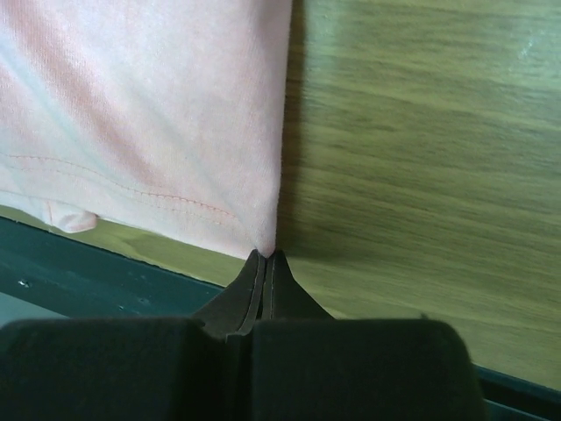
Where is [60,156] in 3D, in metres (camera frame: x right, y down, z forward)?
(-0.100, -0.025, 0.154)

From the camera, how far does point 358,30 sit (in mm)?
85

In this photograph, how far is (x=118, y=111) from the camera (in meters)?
0.126

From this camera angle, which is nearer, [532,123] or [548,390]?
[532,123]

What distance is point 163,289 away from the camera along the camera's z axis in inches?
8.57

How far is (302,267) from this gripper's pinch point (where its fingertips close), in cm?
1.7

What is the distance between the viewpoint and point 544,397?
0.161m

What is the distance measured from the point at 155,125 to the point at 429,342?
0.118m

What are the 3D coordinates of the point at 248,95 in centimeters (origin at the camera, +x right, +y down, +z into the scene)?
(-1.0, -3.4, 10.1)

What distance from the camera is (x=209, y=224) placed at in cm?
15.0

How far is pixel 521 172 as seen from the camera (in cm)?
9.5

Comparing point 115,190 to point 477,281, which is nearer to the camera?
point 477,281

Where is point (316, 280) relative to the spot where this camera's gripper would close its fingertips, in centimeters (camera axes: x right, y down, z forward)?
(2.1, 1.2, 1.0)

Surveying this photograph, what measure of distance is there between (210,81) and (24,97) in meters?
0.089

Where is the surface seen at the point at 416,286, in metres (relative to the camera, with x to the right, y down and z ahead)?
(0.054, 0.030, 0.139)

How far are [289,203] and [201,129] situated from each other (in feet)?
0.137

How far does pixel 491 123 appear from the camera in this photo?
89 mm

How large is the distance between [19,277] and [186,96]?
279mm

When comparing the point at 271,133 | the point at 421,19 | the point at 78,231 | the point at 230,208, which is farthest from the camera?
the point at 78,231

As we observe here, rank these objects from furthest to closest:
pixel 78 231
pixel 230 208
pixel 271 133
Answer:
pixel 78 231 → pixel 230 208 → pixel 271 133

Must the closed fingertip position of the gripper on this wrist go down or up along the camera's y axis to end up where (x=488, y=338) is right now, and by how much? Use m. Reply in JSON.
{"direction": "down", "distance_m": 0.035}

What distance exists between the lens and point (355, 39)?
86 millimetres

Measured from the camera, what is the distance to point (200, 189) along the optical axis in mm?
138

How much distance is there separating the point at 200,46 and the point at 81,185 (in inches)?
4.08

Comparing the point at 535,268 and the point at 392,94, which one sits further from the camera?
the point at 535,268

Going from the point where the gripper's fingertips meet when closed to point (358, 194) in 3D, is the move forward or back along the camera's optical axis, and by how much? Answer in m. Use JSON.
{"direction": "back", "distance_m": 0.031}

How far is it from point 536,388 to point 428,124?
0.146 meters
